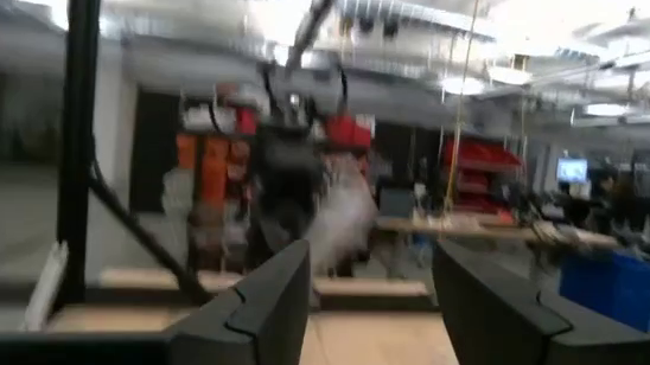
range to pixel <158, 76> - 4.40 m
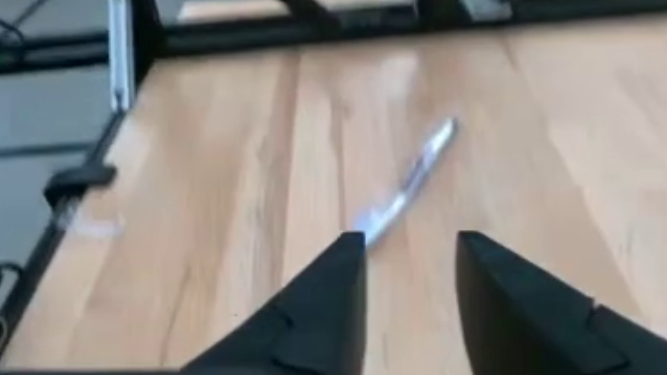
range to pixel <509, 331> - 0.08 m
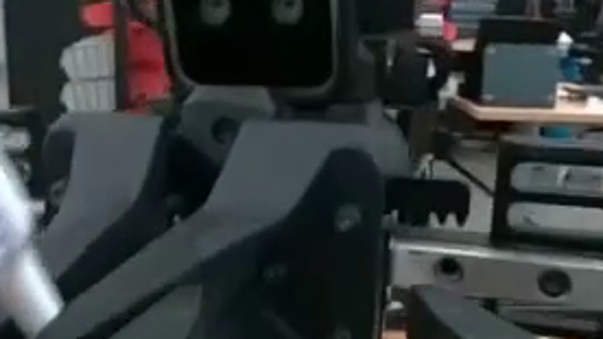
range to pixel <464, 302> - 0.10 m
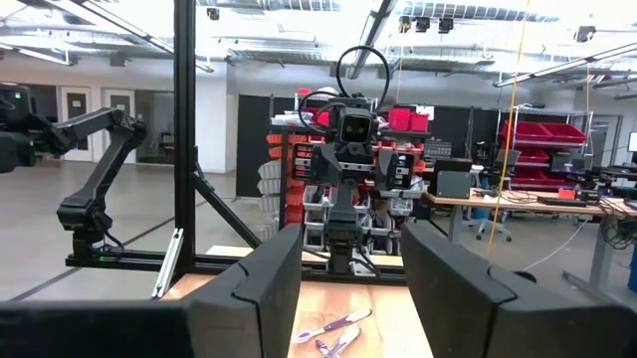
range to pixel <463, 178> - 2.26 m
